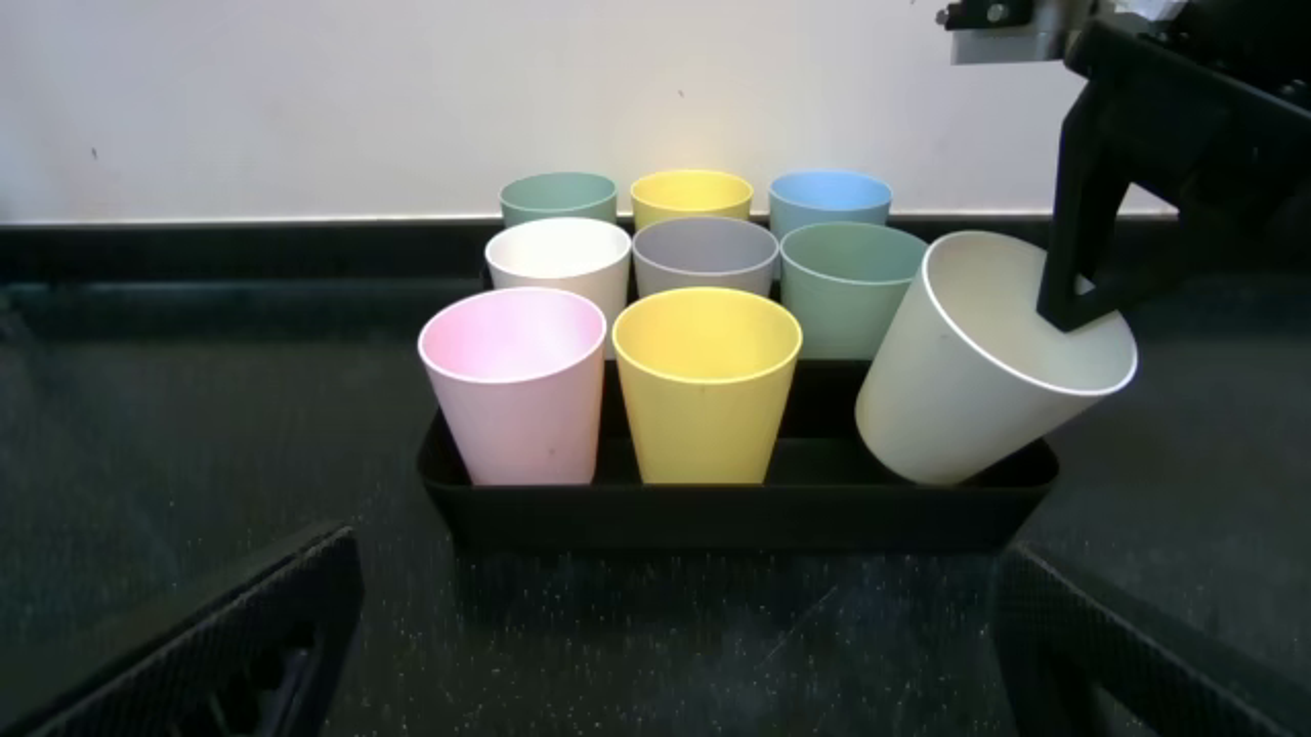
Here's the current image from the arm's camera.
With the gripper opened to 2 inches, will the yellow cup at 707,340 fit between the fingers? Answer yes or no.
Answer: no
Kindly provide the distance between the smooth tapered cup at 980,377 and the pink cup at 513,340.
Answer: 7.4 inches
Before the grasp: does the pink cup at 513,340 fit within a 4 inches grip aperture? Answer yes or no.
Answer: yes
Determine the distance from the black tray at 830,502 to the yellow cup at 707,340.
Answer: 3.5 inches
please estimate depth for the black tray
Answer: 10.2 inches
